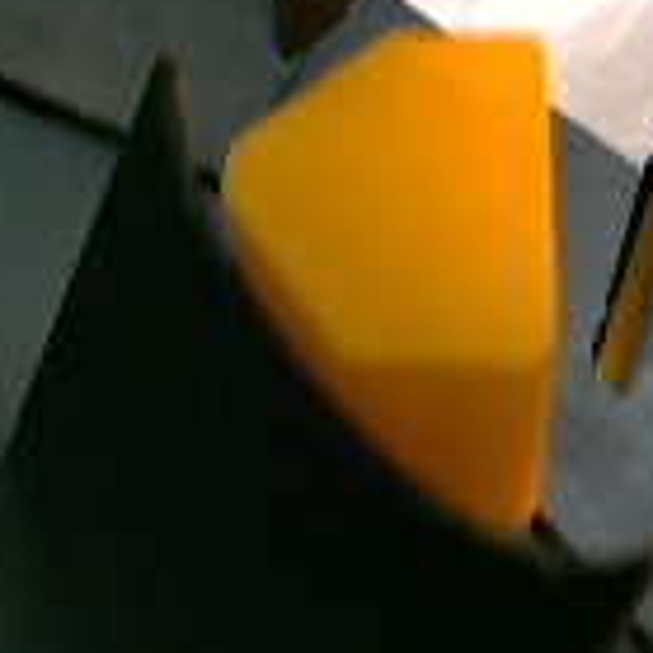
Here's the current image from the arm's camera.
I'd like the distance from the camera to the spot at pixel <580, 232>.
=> Around 41.5 cm.
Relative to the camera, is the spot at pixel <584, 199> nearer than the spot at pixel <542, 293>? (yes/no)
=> No.
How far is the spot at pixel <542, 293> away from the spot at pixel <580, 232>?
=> Around 32.5 cm.
